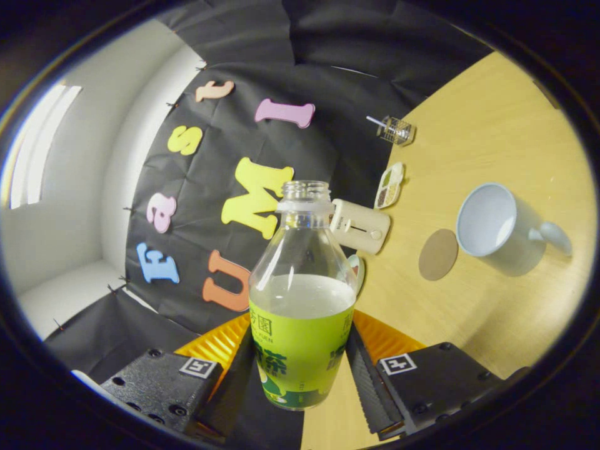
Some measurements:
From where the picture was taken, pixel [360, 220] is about fifty-two centimetres away.
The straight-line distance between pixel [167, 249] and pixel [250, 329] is one hundred eleven centimetres.
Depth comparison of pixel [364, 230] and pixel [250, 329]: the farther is pixel [364, 230].
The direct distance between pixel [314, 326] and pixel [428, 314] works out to twenty-nine centimetres.
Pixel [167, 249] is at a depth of ninety-five centimetres.
